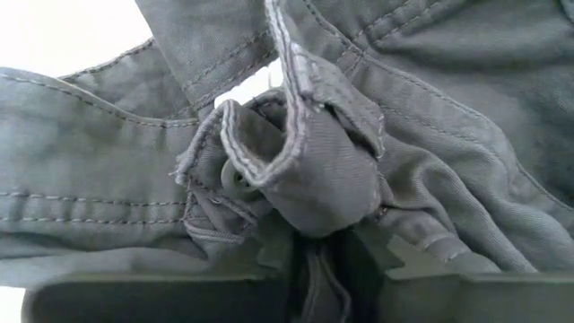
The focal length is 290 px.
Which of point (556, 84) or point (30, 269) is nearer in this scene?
point (30, 269)

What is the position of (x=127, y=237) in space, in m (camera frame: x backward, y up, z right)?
(-0.098, -0.026, -0.054)

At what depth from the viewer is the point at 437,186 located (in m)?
0.105

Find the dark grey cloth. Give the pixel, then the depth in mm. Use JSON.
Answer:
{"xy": [305, 170], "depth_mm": 70}

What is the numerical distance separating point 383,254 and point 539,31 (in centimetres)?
12.9

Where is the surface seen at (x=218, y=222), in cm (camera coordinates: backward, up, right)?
(-9.7, -2.1, -2.3)

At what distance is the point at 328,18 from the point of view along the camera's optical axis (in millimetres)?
112

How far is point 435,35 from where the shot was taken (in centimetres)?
12.0

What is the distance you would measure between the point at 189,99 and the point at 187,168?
2.7cm

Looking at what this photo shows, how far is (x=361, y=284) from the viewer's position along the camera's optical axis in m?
0.071

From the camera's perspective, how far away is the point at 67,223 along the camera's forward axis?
0.312 ft

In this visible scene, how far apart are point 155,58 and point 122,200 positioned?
0.170 feet

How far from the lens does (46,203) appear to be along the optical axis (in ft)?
0.309

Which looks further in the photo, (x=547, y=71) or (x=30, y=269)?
(x=547, y=71)

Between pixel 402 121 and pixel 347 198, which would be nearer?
pixel 347 198

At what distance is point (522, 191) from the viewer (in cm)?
12.0

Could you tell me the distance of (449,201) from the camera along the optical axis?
0.347 feet

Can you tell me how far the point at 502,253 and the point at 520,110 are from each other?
0.064 m
